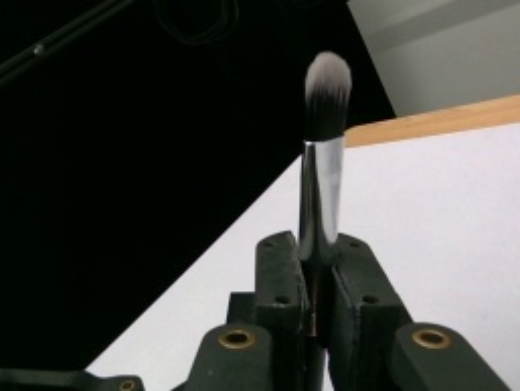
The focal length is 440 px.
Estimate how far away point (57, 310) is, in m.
1.12
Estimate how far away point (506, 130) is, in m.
0.39
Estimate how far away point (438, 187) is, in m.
0.39
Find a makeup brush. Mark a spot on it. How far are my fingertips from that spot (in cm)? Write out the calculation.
Where the fingertips would meet: at (307, 268), depth ~ 11.2 cm
Makeup brush: at (328, 75), depth ~ 7.8 cm
Forward = object depth - fingertip depth = 7.8 - 11.2 = -3.4 cm
Right of the fingertips ~ 0.1 cm
Down from the fingertips ~ -3.6 cm
Straight-line distance = sqrt(forward**2 + right**2 + down**2) = sqrt((-3.4)**2 + 0.1**2 + (-3.6)**2) = 5.0 cm
